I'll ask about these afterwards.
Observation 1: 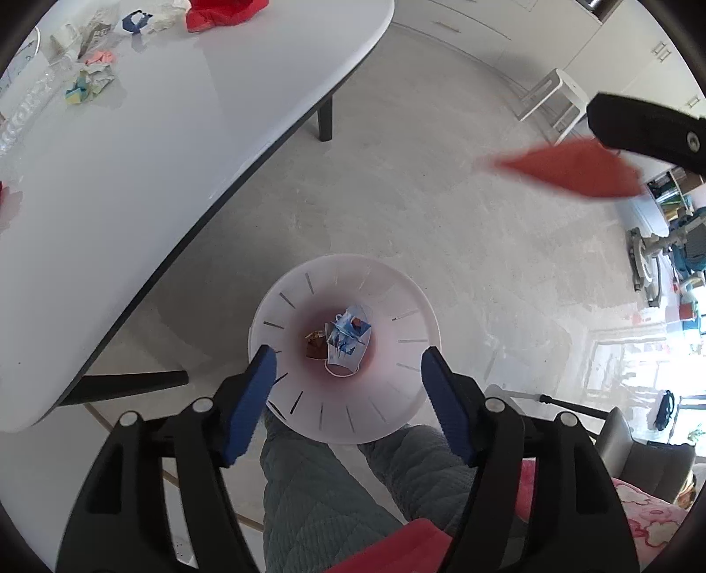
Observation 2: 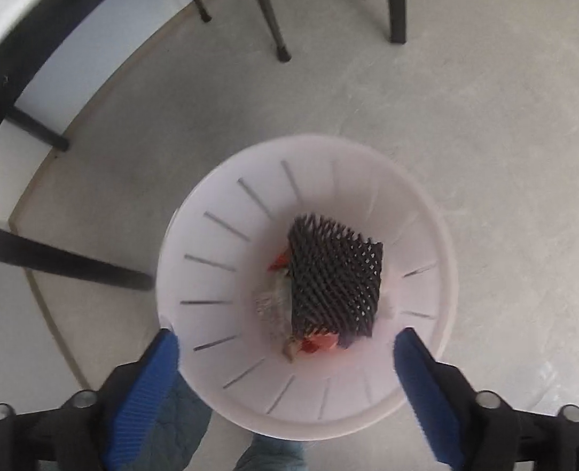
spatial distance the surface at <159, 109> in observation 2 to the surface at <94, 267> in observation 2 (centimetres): 58.1
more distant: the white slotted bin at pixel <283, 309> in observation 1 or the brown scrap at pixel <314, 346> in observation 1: brown scrap
